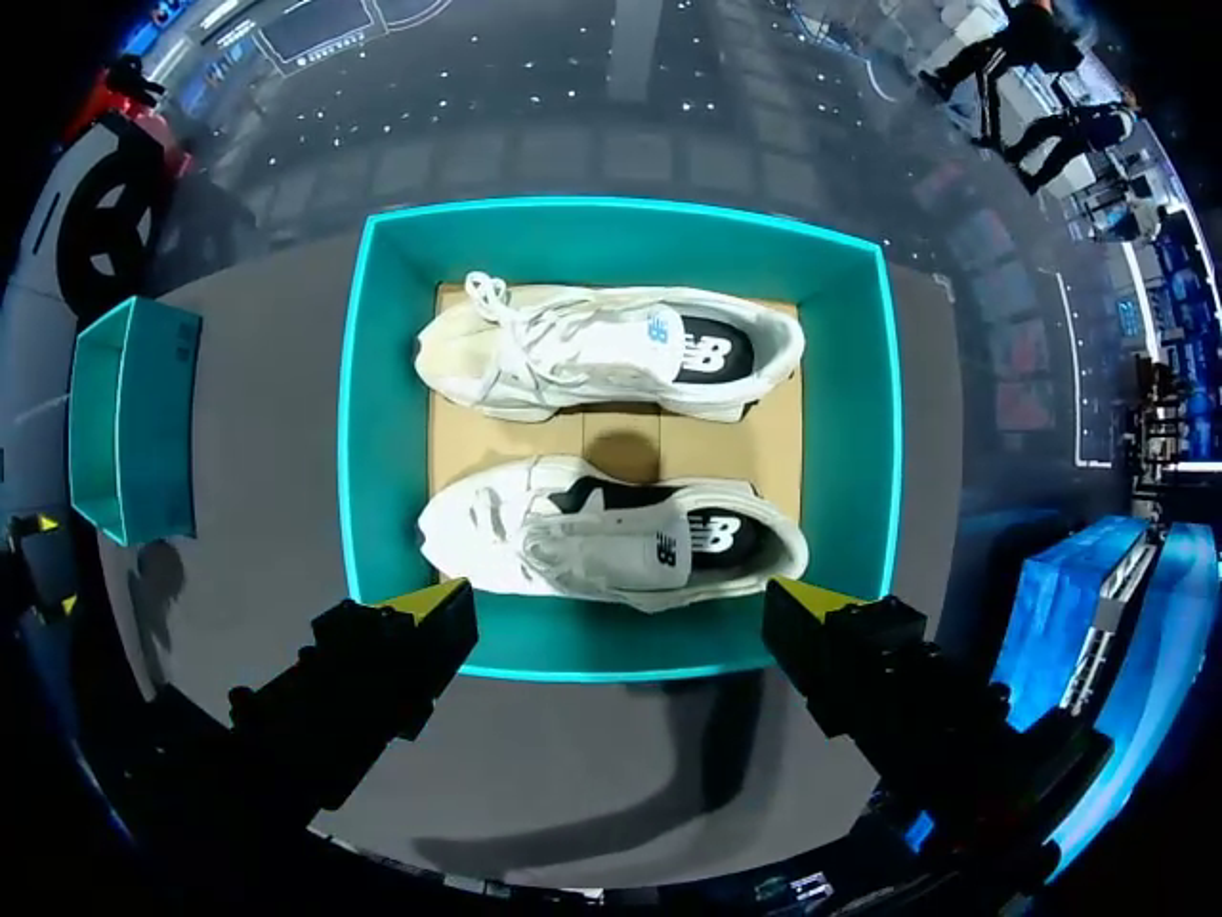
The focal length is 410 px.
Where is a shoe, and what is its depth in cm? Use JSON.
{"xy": [537, 526], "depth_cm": 25.8}
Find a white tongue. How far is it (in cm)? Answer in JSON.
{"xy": [646, 342], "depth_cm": 25.7}
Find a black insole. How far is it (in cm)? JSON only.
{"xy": [718, 354], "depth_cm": 31.0}
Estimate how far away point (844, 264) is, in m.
0.26
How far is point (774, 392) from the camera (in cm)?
36.9
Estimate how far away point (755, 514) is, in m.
0.26
